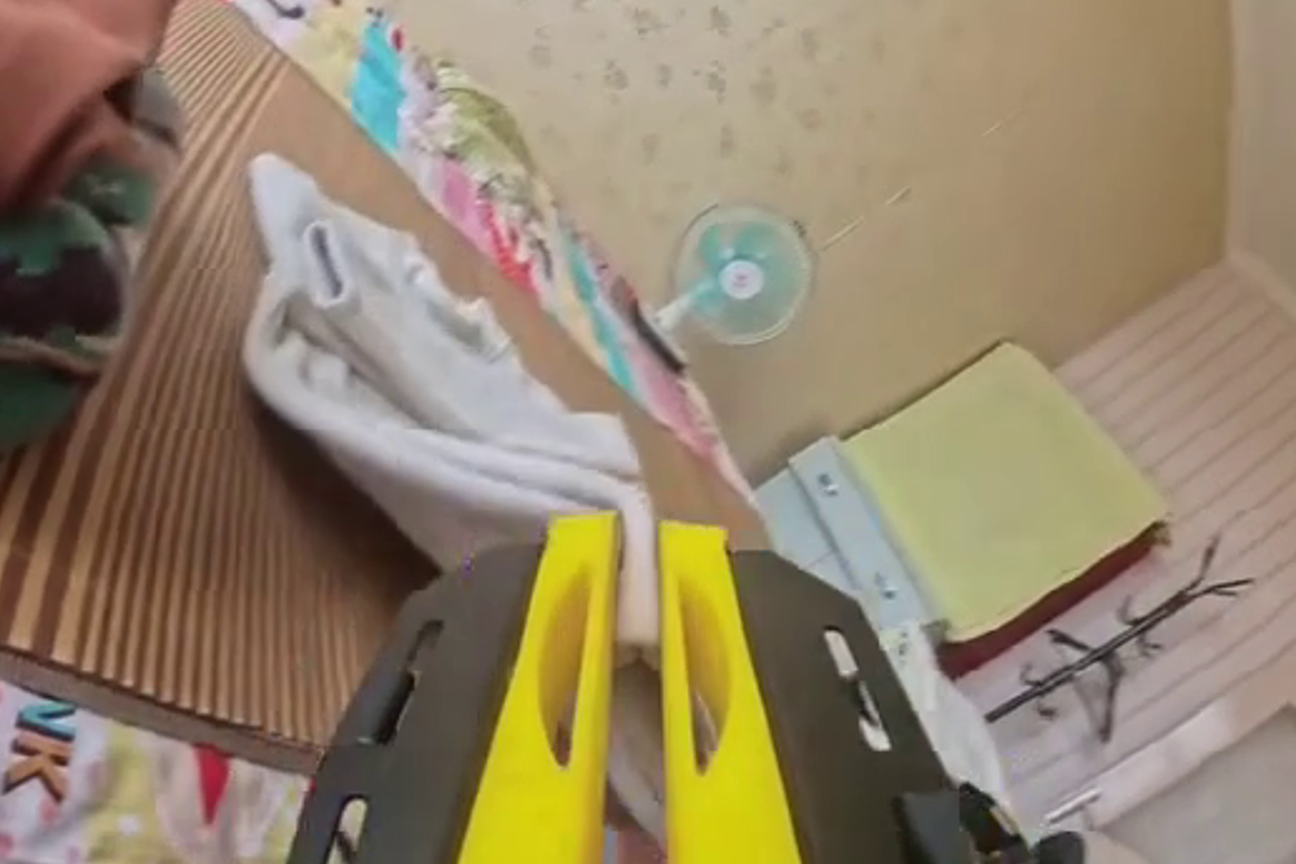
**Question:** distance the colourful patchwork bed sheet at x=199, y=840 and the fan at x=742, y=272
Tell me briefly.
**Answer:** roughly 1854mm

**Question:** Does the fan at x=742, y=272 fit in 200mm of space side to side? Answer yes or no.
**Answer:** no

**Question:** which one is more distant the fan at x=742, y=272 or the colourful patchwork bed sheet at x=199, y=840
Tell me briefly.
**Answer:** It would be the fan.

